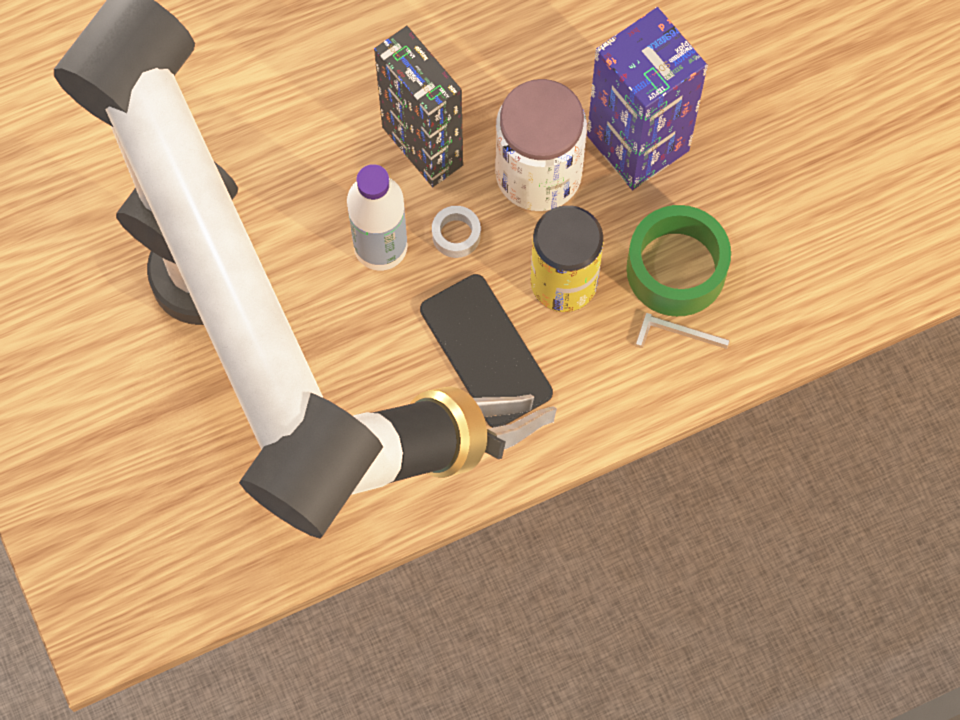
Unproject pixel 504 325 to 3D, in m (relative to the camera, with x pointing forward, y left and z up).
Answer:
(2.208, -0.024, 0.034)

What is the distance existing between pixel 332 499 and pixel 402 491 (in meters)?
0.464

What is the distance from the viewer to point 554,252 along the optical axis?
2111 millimetres

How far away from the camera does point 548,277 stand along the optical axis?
2.140 meters

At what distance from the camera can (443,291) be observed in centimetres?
222.0

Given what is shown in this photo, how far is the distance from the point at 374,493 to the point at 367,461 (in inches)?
17.54

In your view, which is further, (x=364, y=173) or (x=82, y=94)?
(x=364, y=173)

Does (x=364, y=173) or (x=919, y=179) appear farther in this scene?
(x=919, y=179)

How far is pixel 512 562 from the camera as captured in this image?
308.5 centimetres

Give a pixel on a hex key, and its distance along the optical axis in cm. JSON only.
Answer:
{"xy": [675, 329], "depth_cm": 220.7}

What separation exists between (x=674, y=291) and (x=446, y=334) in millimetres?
225

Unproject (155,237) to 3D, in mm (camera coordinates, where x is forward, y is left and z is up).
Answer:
(2024, 289, 109)

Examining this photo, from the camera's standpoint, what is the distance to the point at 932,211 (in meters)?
2.255

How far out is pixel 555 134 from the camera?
213.3cm

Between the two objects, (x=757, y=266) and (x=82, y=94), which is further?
(x=757, y=266)

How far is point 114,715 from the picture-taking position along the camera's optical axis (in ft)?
9.908

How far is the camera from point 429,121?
2112 millimetres

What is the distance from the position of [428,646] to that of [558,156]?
1.088m
